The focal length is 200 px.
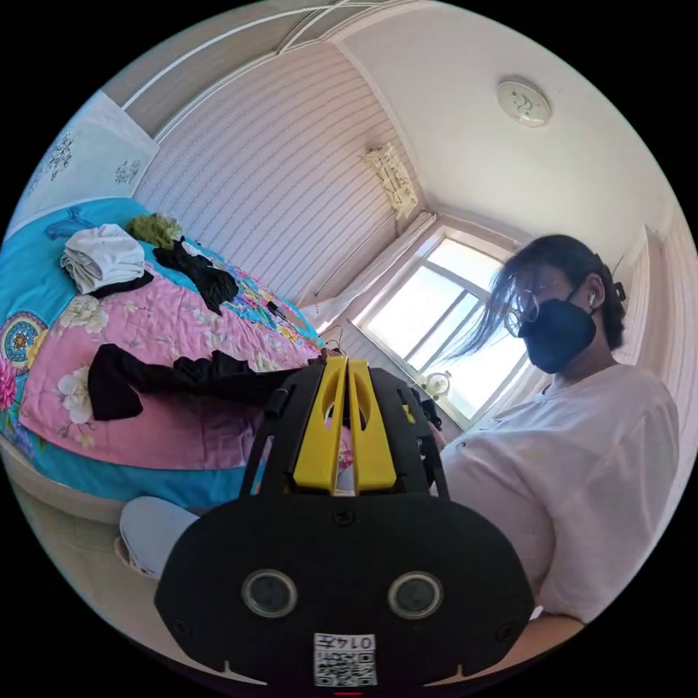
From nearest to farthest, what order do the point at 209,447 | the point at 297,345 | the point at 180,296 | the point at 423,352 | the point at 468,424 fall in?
the point at 209,447 → the point at 180,296 → the point at 297,345 → the point at 468,424 → the point at 423,352

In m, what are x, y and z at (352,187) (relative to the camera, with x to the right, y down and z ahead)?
(-0.001, -2.038, 1.996)

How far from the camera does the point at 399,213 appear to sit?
8.421 ft

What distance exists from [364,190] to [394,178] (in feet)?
1.519

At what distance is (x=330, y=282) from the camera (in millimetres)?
2786

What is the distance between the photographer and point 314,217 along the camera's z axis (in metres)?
2.037

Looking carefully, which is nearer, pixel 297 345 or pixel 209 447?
pixel 209 447

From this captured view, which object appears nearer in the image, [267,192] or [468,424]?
[267,192]

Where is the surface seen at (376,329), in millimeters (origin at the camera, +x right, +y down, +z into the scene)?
(340, -375, 2892)

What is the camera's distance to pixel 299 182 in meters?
1.656

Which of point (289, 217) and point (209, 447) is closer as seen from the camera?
point (209, 447)

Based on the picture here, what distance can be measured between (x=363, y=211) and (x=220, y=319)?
2.360m

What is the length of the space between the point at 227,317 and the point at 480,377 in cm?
249.5

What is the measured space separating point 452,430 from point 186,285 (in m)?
2.616

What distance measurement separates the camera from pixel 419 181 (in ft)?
8.059

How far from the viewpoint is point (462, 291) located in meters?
2.557

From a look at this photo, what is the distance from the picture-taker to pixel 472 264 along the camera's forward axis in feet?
8.933

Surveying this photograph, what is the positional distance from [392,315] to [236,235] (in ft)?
7.248

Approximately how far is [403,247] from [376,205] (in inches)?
29.31

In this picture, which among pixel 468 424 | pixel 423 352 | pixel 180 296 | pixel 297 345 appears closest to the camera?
pixel 180 296

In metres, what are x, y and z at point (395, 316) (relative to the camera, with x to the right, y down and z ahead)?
(0.615, -0.557, 2.829)

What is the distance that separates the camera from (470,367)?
7.274ft

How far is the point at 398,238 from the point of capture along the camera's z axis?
9.393 ft
